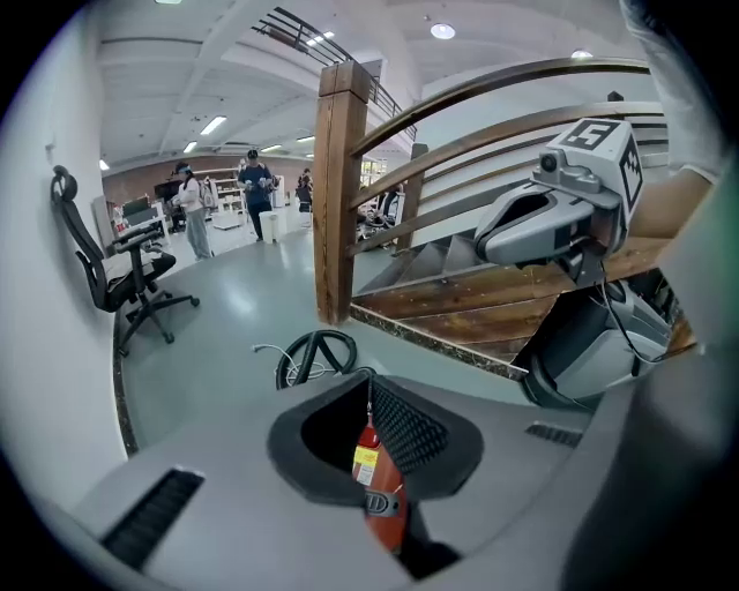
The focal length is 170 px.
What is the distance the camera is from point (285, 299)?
120.7cm

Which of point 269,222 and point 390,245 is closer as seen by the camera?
point 269,222

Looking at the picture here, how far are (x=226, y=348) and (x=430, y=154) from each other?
127.9cm

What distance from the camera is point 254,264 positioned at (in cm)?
163.7

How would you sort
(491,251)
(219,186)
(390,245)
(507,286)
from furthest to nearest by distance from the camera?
(219,186), (390,245), (507,286), (491,251)

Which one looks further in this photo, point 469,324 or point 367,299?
point 367,299

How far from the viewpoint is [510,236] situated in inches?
4.33

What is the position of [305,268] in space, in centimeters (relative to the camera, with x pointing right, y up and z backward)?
(-63.7, 22.6, -166.2)

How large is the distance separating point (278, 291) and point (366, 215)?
2.753 meters

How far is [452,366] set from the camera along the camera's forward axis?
2.810ft

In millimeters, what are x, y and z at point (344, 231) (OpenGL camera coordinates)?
(-112, 268, -753)

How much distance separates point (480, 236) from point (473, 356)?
932 millimetres

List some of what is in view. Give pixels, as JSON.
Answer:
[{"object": "office chair", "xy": [121, 271]}]

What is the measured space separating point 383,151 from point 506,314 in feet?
19.336

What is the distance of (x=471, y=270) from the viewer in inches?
26.77

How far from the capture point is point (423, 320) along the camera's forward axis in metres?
0.900

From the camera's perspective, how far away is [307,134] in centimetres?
391.7

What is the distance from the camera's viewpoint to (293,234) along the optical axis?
265.9 cm
